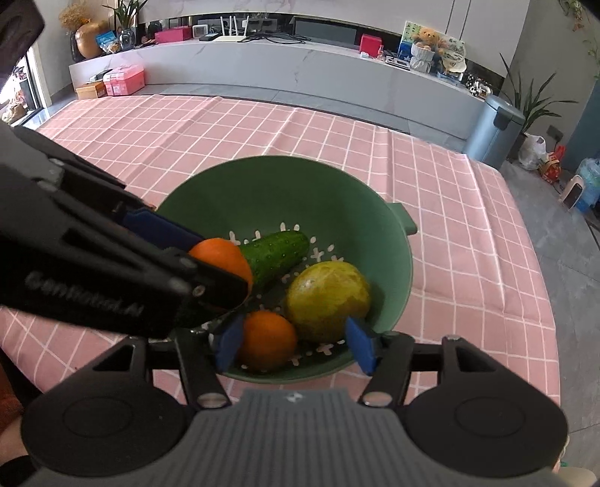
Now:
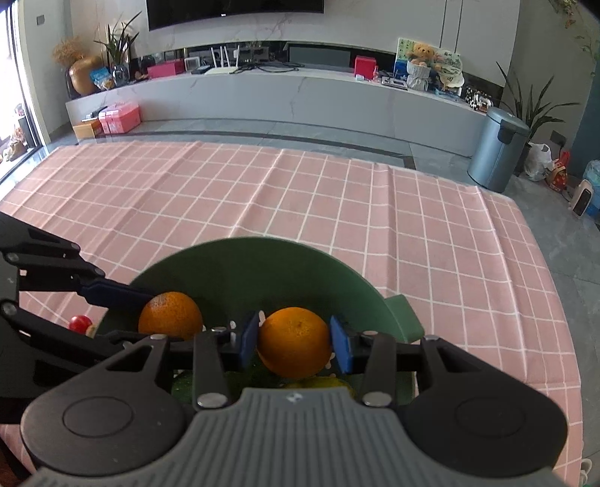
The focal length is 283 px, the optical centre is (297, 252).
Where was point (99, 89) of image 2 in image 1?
[105, 52]
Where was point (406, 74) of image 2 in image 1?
[410, 55]
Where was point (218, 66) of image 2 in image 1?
[226, 34]
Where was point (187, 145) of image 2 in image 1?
[207, 99]
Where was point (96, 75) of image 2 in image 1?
[103, 38]
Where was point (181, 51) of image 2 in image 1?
[185, 19]
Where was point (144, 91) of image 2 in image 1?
[150, 55]
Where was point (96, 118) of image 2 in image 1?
[101, 80]
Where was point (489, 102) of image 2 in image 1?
[489, 90]
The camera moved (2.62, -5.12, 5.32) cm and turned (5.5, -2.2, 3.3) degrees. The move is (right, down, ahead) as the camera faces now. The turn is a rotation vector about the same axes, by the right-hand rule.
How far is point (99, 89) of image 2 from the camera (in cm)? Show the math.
In image 1: (105, 52)
Lens distortion: too large to triangulate
Estimated depth: about 158.6 cm
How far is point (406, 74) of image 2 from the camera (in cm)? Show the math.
In image 1: (410, 55)
Lens distortion: too large to triangulate
Estimated depth: about 131.5 cm
